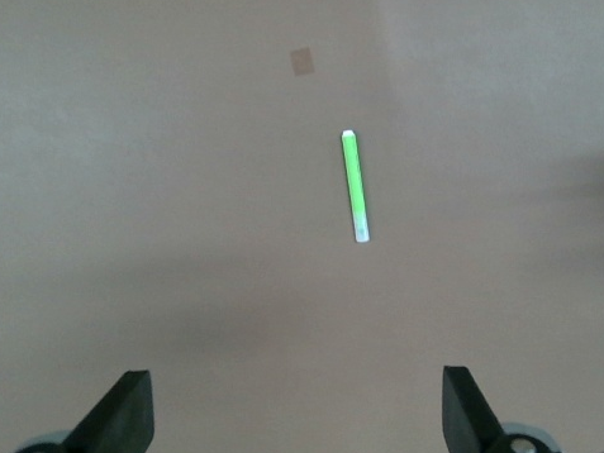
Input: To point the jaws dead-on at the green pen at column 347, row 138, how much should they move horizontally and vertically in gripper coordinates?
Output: 2.9 centimeters to the right; 8.8 centimeters up.
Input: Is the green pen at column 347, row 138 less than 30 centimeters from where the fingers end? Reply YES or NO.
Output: NO.
